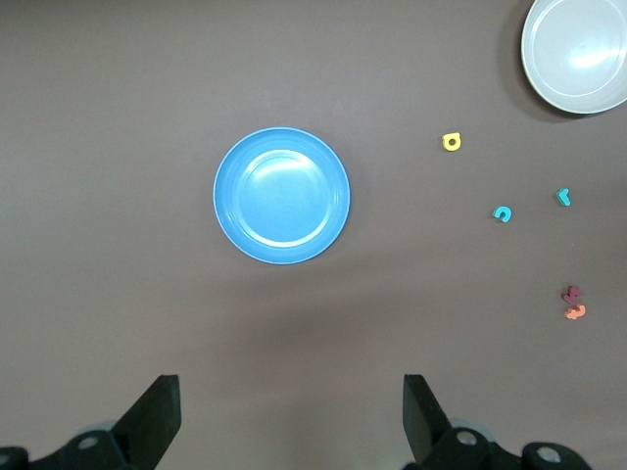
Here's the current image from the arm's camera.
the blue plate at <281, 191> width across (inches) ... 7.7
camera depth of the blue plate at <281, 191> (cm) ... 56.2
